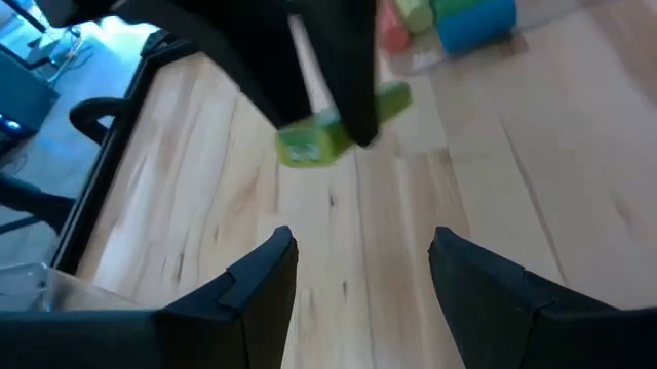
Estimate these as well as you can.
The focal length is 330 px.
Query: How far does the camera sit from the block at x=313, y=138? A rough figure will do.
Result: I'd say 0.12 metres.
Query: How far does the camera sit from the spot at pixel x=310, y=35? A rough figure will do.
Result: I'd say 0.10 metres.
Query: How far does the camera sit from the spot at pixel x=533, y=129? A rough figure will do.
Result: I'd say 0.25 metres.
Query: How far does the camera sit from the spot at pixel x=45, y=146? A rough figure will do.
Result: I'd say 2.59 metres.
